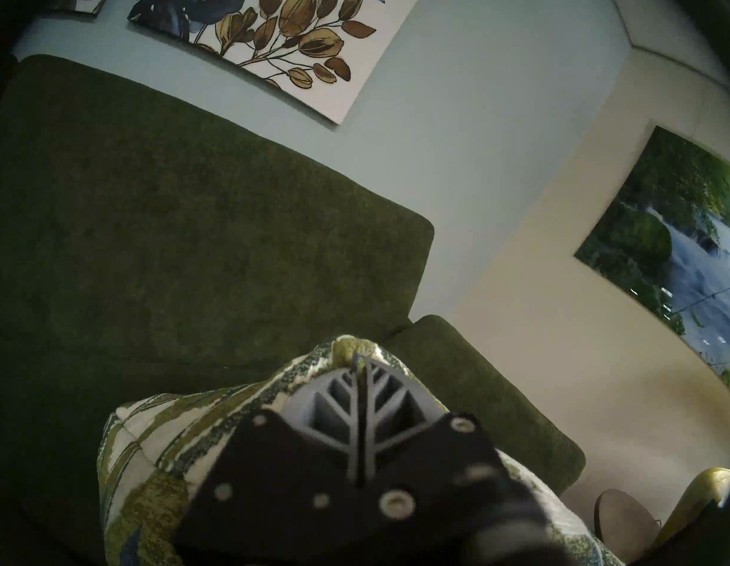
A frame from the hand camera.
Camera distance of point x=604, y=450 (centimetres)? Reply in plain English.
Point x=604, y=450 sits about 103.9 cm away.
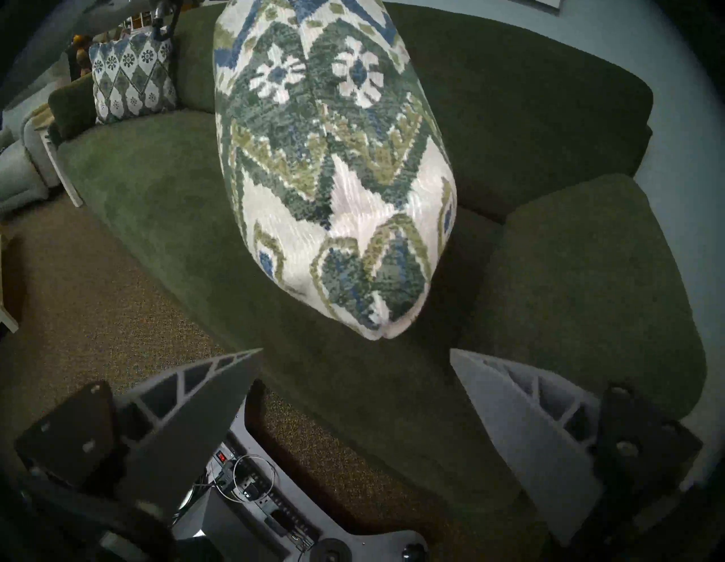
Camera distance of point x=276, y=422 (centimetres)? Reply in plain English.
Point x=276, y=422 sits about 81.6 cm away.
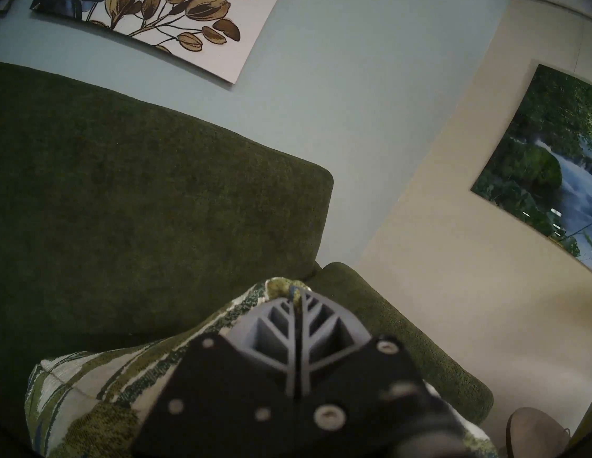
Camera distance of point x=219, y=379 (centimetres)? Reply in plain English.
Point x=219, y=379 sits about 6.6 cm away.
